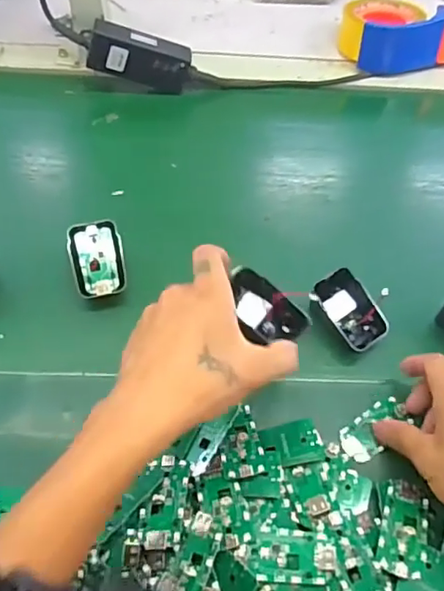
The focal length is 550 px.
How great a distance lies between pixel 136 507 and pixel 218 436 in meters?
0.076

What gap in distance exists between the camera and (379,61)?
2.267 feet

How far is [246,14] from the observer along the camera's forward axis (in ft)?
2.501

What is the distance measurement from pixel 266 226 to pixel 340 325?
0.162 metres

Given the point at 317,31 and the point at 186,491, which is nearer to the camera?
the point at 186,491

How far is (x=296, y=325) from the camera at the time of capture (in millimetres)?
407

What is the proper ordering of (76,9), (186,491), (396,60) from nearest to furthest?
(186,491) < (76,9) < (396,60)

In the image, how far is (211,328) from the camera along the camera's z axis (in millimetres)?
343

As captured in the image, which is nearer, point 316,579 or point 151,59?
point 316,579

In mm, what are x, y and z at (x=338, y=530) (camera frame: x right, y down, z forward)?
(78, 157, 380)

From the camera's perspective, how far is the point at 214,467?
411 mm

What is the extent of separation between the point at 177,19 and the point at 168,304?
54.3 cm

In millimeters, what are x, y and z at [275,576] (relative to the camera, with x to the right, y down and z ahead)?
(34, 177, 363)

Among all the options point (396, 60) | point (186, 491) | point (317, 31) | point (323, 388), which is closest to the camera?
point (186, 491)

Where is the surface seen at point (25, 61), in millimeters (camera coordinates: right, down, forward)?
(-244, -291, 670)

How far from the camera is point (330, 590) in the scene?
0.355 meters

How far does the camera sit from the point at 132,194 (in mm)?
632

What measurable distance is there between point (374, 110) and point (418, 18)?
4.95 inches

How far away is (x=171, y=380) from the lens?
0.318m

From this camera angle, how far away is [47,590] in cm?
27.4

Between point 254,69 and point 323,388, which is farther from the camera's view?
point 254,69

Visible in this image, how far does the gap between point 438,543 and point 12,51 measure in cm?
70.0

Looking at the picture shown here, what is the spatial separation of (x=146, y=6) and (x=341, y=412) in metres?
0.624
